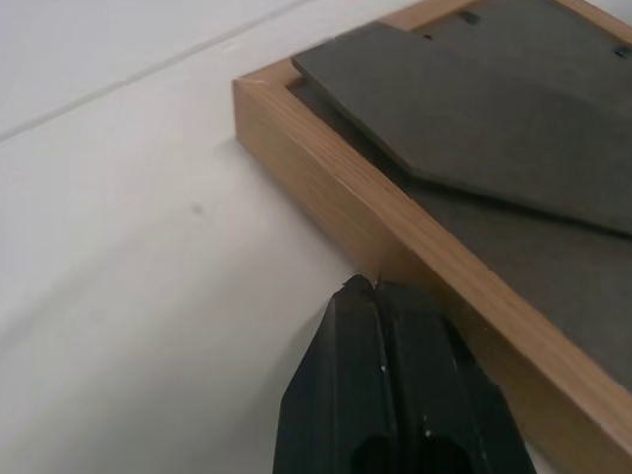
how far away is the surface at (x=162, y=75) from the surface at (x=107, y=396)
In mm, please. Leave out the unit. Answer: 102
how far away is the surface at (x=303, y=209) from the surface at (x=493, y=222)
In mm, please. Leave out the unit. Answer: 45
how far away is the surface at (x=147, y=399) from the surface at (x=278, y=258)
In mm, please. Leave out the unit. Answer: 42
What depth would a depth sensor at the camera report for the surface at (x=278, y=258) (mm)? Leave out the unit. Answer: 114
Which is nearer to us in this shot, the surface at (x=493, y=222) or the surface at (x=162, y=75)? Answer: surface at (x=493, y=222)
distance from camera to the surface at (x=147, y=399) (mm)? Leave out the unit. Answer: 95
